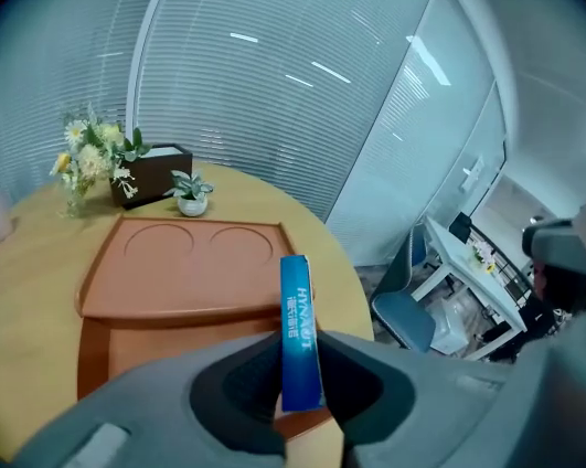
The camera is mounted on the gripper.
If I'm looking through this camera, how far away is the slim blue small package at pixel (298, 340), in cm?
9.2 cm.
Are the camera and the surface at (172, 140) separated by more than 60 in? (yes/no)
No.
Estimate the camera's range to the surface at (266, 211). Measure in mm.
461 mm.
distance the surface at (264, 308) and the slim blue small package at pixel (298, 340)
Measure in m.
0.075 m.
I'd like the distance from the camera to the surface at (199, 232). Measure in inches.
8.3 in.
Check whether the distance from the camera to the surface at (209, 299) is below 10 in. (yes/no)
Yes.
